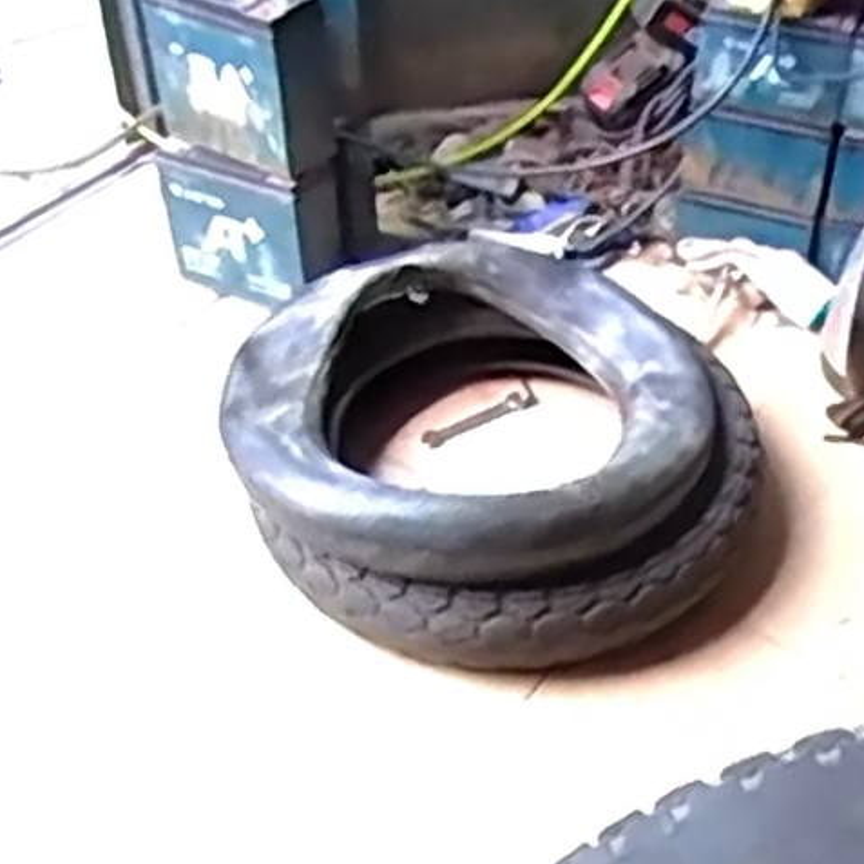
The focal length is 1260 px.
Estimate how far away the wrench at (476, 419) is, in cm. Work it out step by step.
Edge pixels: (425, 446), (533, 392)
Actual size across the line of sight ≈ 11.9 cm
Size in pixels = sqrt((533 - 425)^2 + (446 - 392)^2) = 121 px
Distance from the camera = focal length * actual size / size in pixels = 1260 * 11.9 / 121 = 123.9 cm
